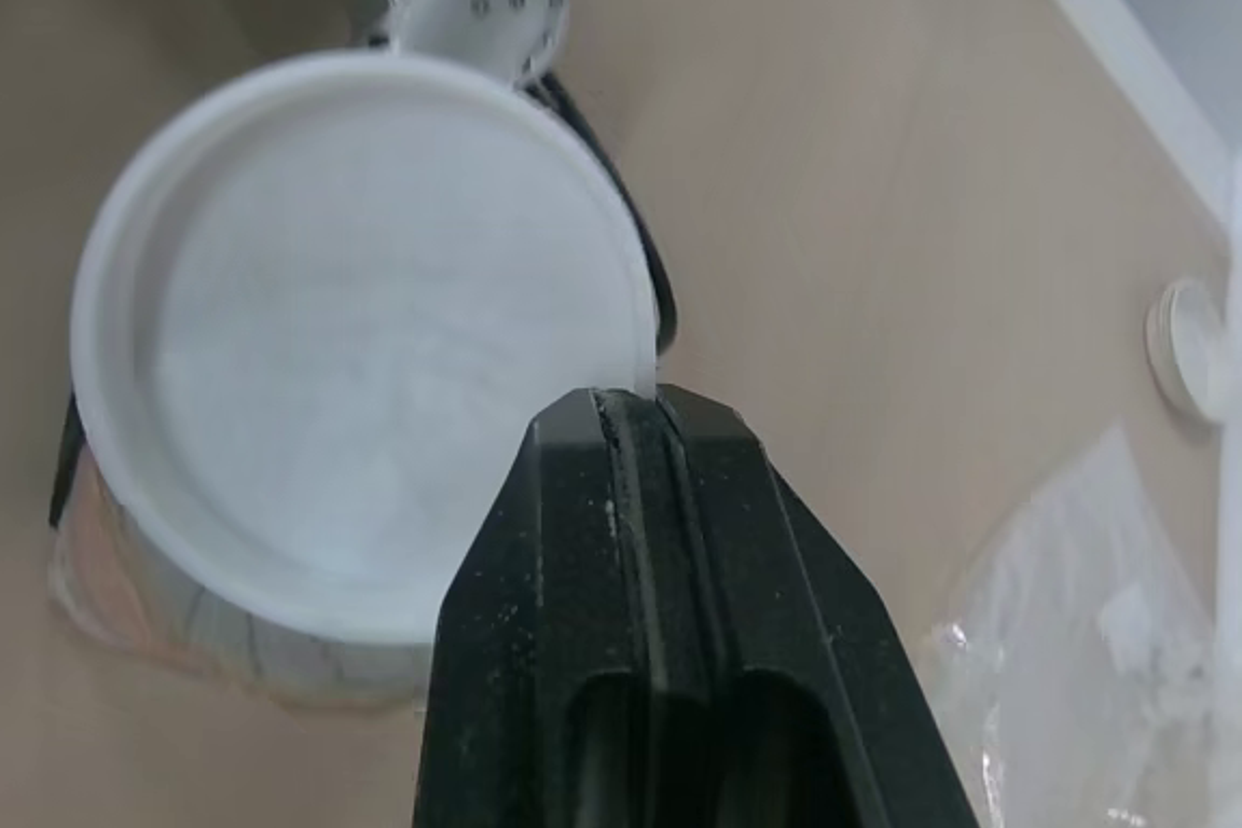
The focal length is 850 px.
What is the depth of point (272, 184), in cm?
9.7
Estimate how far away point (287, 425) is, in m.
0.10
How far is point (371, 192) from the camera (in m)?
0.10
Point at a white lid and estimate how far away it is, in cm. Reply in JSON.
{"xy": [363, 261], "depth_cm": 10.3}
